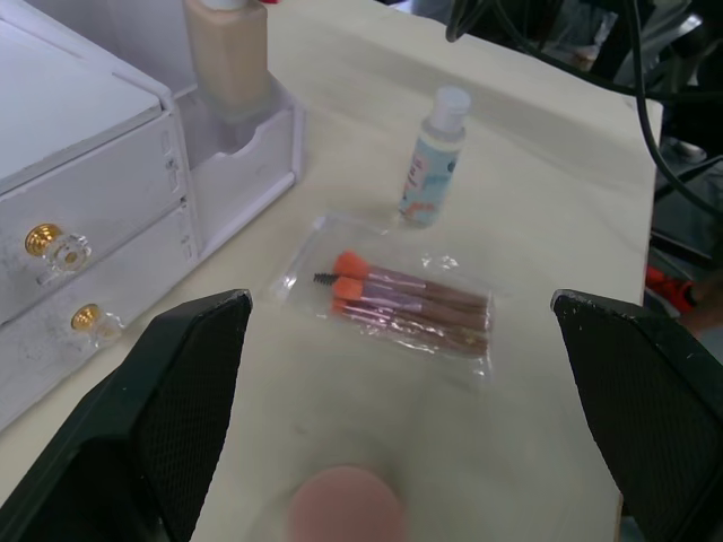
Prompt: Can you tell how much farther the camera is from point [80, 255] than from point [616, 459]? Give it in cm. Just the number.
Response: 12.0

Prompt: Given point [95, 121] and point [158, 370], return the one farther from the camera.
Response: point [95, 121]

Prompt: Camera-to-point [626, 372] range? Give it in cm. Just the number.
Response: 7.4

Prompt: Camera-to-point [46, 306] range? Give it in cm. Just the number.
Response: 19.5

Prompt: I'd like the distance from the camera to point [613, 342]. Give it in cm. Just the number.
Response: 7.9

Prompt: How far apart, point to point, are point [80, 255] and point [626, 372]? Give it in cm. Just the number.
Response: 21.0

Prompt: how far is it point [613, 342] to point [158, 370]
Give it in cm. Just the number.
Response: 7.6

